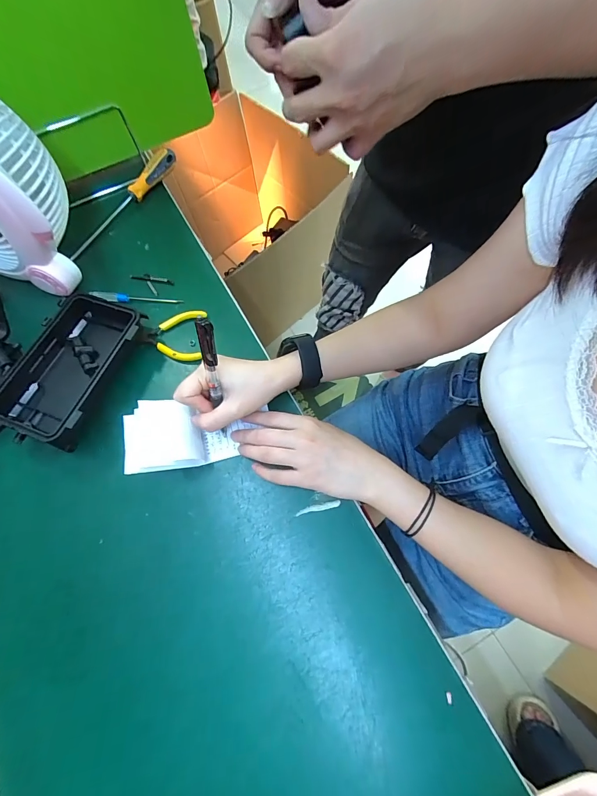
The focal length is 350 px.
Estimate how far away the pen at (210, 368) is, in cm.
35.4
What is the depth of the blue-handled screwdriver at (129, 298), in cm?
47.2
